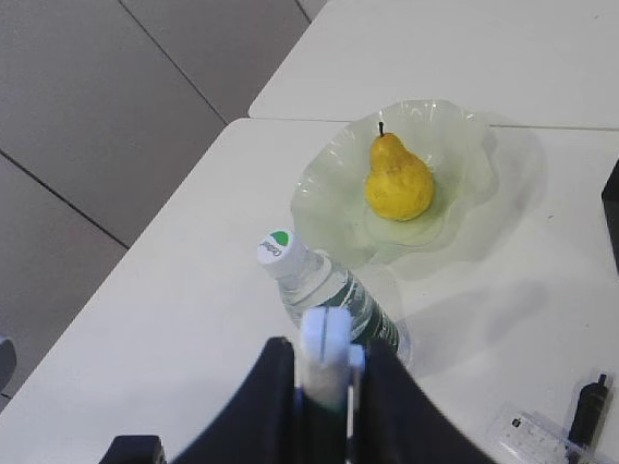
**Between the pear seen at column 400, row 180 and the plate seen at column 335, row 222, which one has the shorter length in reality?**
the pear

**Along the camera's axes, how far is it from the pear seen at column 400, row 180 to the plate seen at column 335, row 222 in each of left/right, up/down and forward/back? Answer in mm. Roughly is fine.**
left 63 mm, down 39 mm, forward 75 mm

